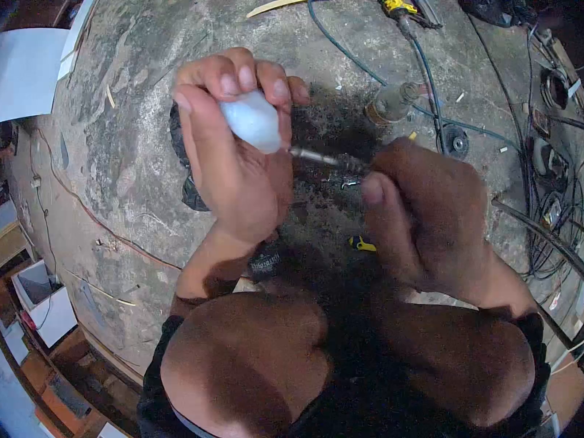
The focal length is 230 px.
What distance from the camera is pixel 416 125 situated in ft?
1.28

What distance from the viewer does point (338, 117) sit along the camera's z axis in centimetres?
41.2

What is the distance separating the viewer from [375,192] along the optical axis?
0.10m

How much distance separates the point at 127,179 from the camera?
51.8cm

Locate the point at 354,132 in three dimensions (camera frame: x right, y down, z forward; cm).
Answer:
(12.6, -17.3, 41.6)

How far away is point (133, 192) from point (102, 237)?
10.42 inches

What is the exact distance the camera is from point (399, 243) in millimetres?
106

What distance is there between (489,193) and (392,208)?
535mm

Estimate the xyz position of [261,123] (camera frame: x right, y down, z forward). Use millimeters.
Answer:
(-15, -48, 105)

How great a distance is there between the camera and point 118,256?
604 mm

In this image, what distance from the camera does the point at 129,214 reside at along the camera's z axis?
0.55m

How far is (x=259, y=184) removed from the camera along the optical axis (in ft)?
0.40

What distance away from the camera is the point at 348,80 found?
0.39 m

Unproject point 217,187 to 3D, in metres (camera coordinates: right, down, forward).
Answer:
(-0.039, -0.016, 0.112)

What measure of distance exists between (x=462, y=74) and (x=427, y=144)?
22.3cm
